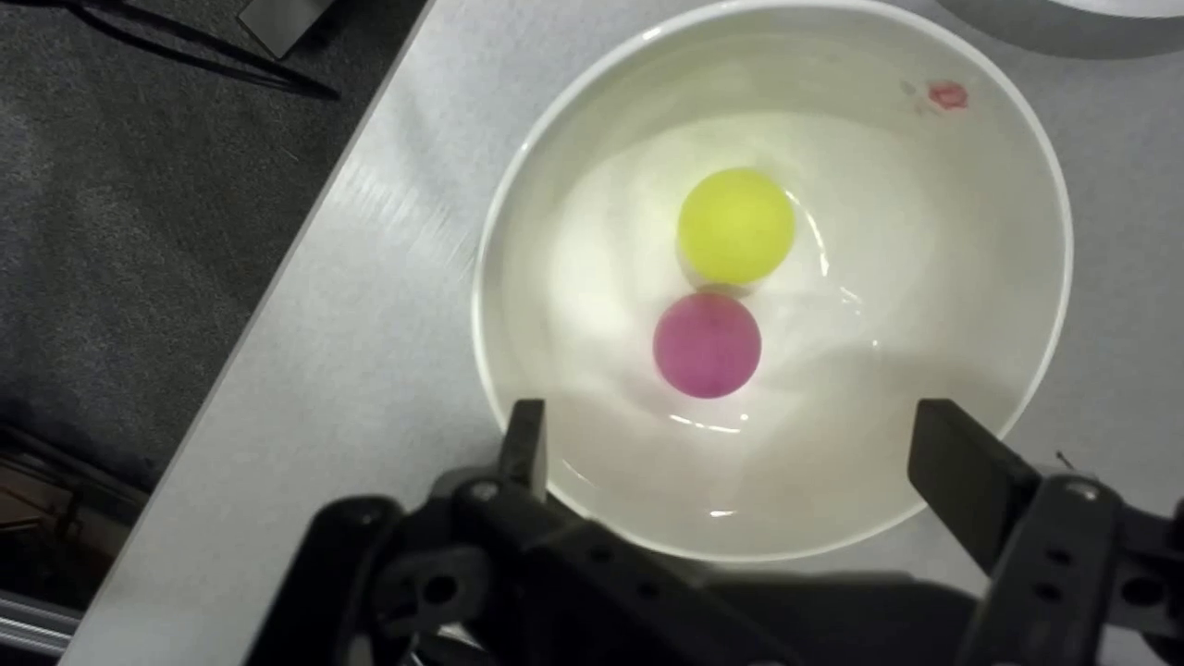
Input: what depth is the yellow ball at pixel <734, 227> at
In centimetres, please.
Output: 22.3cm.
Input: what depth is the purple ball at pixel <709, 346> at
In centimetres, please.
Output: 24.6cm.
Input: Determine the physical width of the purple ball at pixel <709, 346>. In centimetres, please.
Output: 3.9cm.
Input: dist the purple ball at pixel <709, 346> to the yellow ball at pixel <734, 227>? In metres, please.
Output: 0.046m.
